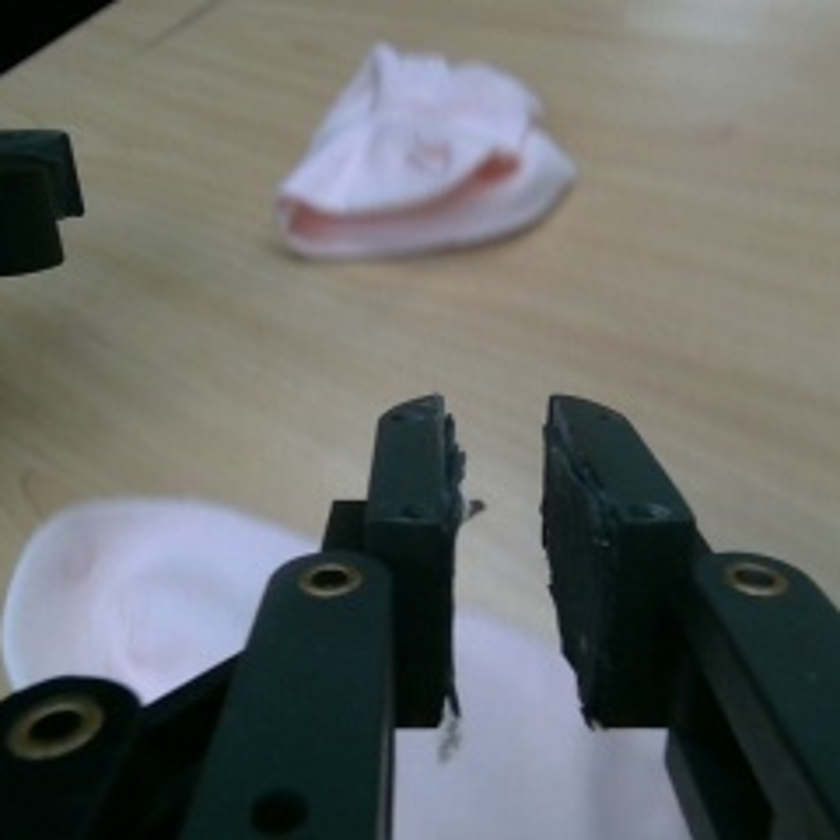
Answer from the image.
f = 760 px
(1) Would you say the pale cloth at <435, 169> is wider than 6 centimeters?
A. No
B. Yes
Solution: B. Yes
(2) What's the depth of the pale cloth at <435, 169> in this frame?
A. 23.3 centimeters
B. 12.3 centimeters
Solution: A. 23.3 centimeters
